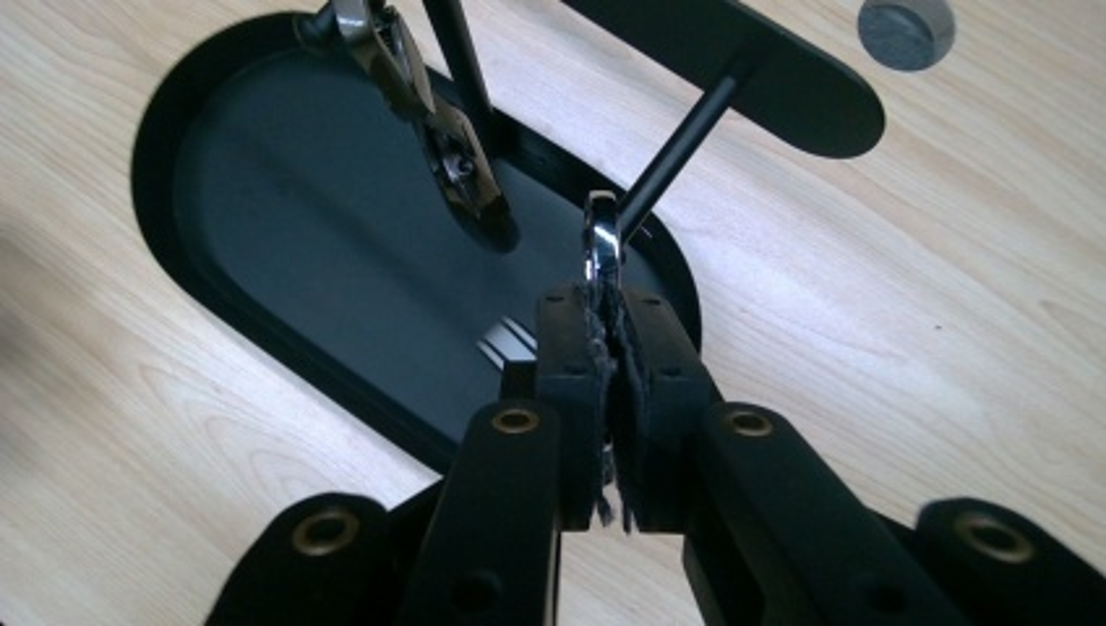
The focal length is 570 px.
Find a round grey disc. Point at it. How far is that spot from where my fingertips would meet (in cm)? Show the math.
Where the fingertips would meet: pixel (596, 345), depth ≈ 11.2 cm
Round grey disc: pixel (906, 29), depth ≈ 29.5 cm
Ahead = object depth − fingertip depth = 29.5 − 11.2 = 18.3 cm
Right of the fingertips ≈ 17.7 cm
Down from the fingertips ≈ -15.5 cm
Distance = √(ahead² + right² + down²) = √(18.3² + 17.7² + (-15.5)²) = 29.8 cm
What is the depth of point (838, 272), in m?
0.282
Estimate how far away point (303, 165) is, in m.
0.299
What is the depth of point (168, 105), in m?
0.284
